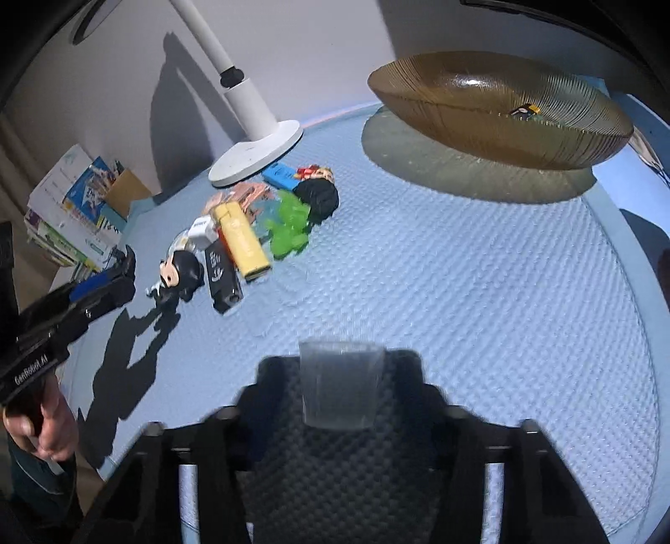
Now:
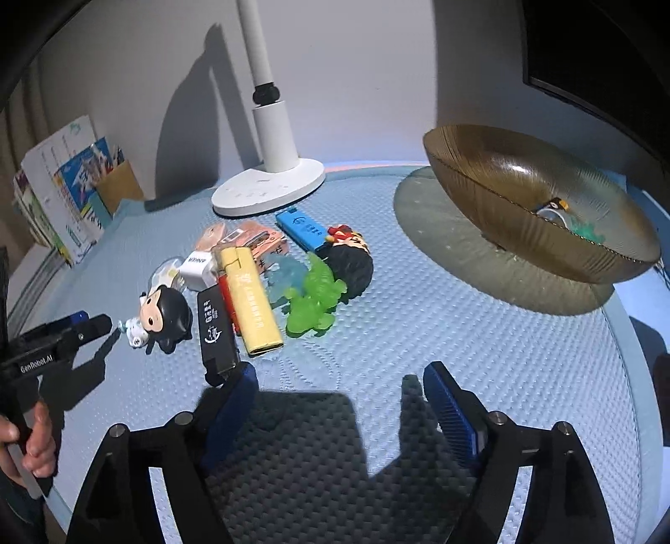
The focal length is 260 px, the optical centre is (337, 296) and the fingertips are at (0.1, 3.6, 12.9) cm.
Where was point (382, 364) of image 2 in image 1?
[349, 263]
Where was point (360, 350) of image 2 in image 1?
[330, 256]
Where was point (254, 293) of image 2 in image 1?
[243, 233]
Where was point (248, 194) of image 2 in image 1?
[237, 163]
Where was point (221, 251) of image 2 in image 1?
[215, 209]
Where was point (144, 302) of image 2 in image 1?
[163, 266]
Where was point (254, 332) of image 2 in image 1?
[244, 260]
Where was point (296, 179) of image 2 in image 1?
[276, 140]
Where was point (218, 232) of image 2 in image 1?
[217, 200]
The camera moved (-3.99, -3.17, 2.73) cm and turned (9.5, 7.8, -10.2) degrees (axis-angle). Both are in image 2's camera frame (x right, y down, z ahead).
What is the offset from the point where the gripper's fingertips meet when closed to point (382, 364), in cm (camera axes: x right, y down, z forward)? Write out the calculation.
Same point in image 1: (349, 263)
Lens distortion: small
Without the rotation = (349, 263) rotated by (-9.5, -7.8, 10.2) degrees = (315, 306)
Disparity in x = 315 - 382 = -67 px
Pixels from centre = 315 - 337 = -22 px
Depth = (focal length * move right - pixels from centre * move ahead) / disparity = (260 * (-3.99) - (-22) * 2.73) / (-67) = (-1037.4 - (-60.06)) / (-67) = -977.34 / (-67) = 14.6 cm
Right of the camera ~ 2.7 cm
Down from the camera ~ 4.0 cm
Offset = (right, down, depth) - fingertips = (2.7, 4.0, 14.6) - (0.1, 3.6, 12.9) = (2.6, 0.4, 1.7) cm
Would the fingertips close on that exact spot? no
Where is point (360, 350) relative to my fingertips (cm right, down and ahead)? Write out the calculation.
Same point in image 1: (330, 256)
Lens distortion: small
Without the rotation = (330, 256) rotated by (-9.5, -7.8, 10.2) degrees = (298, 295)
Disparity in x = 298 - 360 = -62 px
Pixels from centre = 298 - 337 = -39 px
Depth = (focal length * move right - pixels from centre * move ahead) / disparity = (260 * (-3.99) - (-39) * 2.73) / (-62) = (-1037.4 - (-106.47)) / (-62) = -930.93 / (-62) = 15.0 cm
Right of the camera = (x - centre x) * depth / focal length = (360 - 337) * 15.0 / 260 = 1.3 cm
Down from the camera = (y - centre y) * depth / focal length = (350 - 296) * 15.0 / 260 = 3.1 cm
Offset = (right, down, depth) - fingertips = (1.3, 3.1, 15.0) - (0.1, 3.6, 12.9) = (1.2, -0.5, 2.1) cm
Would the fingertips close on that exact spot? no
